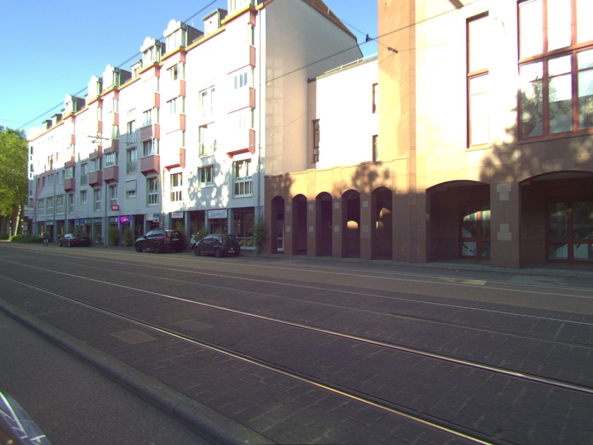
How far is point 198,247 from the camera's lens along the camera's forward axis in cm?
2446

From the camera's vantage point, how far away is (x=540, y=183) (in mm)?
16257

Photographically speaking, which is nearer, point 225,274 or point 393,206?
point 225,274

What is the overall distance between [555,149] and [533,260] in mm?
4512

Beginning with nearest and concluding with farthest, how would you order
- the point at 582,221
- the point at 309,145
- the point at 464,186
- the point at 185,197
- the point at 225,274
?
the point at 225,274
the point at 582,221
the point at 464,186
the point at 309,145
the point at 185,197

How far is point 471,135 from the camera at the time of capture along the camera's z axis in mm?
15607

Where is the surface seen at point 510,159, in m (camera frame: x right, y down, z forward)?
(8.42, -2.41, 14.40)

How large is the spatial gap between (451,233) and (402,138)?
540 centimetres

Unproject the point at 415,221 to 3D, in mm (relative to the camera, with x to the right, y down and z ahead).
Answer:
(5478, -35, 16913)

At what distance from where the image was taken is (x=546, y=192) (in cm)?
1629

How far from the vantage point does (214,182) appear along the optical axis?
90.0ft

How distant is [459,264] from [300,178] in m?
10.2

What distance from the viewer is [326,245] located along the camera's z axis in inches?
1010

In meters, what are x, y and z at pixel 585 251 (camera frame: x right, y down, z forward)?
(12.20, 1.19, 15.45)

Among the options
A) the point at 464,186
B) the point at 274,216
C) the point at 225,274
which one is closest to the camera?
the point at 225,274

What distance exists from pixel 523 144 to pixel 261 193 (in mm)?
14822

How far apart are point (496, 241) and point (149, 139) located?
2950 cm

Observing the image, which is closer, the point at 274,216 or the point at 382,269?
the point at 382,269

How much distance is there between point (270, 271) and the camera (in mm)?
11704

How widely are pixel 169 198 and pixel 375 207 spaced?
64.2 feet

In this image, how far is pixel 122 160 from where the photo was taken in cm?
3763

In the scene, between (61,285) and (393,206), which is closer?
(61,285)

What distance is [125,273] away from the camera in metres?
10.9
